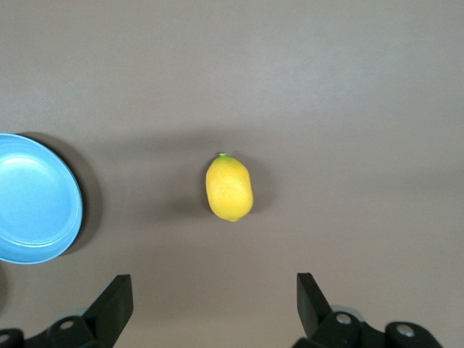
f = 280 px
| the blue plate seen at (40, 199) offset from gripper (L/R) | 27 centimetres to the left. |
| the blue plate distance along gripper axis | 25 centimetres. |
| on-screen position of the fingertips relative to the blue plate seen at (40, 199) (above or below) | Below. |
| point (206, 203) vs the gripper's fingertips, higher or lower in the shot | Higher. |
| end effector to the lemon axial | 19 centimetres. |
